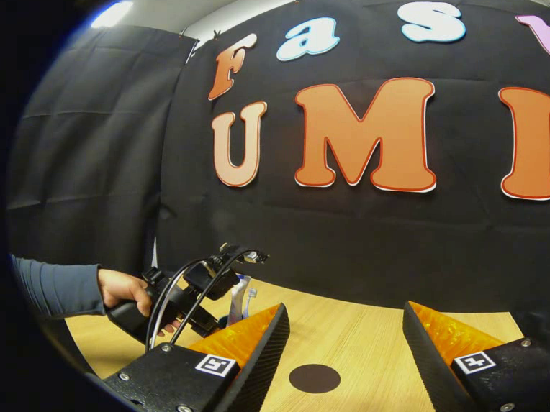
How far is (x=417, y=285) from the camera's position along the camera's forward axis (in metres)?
0.45

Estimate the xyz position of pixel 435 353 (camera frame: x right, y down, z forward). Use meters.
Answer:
(0.064, 0.077, 0.064)

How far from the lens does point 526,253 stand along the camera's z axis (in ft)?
0.84

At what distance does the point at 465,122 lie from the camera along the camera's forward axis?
0.31m

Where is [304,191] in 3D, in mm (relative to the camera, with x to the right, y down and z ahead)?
(76, -43, 601)

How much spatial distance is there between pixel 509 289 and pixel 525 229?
181mm

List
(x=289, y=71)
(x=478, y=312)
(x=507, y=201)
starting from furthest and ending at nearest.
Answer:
1. (x=289, y=71)
2. (x=478, y=312)
3. (x=507, y=201)

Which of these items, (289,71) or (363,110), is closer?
(363,110)

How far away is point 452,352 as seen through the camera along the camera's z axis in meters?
0.06

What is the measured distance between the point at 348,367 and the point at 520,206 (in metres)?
0.52

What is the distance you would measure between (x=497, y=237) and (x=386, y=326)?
13.91 inches

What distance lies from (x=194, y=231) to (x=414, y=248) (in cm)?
81.4

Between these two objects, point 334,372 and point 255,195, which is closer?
point 334,372

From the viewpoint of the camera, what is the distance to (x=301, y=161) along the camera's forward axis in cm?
58.9

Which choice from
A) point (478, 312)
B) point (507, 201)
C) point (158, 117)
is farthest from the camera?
point (158, 117)

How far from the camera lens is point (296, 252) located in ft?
2.16

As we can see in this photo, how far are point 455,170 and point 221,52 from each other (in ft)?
3.49

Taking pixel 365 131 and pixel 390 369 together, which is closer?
pixel 390 369

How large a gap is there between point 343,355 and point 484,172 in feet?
1.70

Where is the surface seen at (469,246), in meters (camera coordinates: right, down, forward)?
(0.405, 0.101, 0.353)

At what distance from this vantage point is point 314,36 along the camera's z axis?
52.4 centimetres

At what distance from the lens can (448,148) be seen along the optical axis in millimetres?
351

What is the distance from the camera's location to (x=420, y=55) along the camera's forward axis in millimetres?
343
